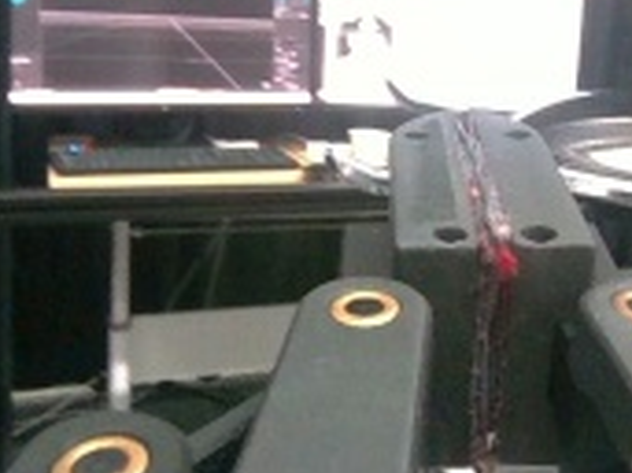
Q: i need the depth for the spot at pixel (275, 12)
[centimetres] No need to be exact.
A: 158 cm, roughly.
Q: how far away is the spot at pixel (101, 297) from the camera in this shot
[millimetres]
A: Roughly 2101 mm from the viewpoint.
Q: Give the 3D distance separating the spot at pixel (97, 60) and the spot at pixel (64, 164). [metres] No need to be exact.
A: Somewhere around 0.21 m.
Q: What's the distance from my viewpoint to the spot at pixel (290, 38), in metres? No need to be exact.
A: I'd say 1.61 m.
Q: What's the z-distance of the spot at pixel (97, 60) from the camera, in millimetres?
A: Maybe 1507 mm.
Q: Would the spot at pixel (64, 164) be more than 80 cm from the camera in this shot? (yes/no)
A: Yes
